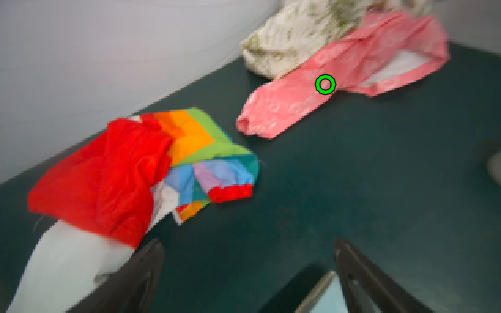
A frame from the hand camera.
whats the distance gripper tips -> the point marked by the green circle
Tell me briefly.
Estimated at 40.0 cm.

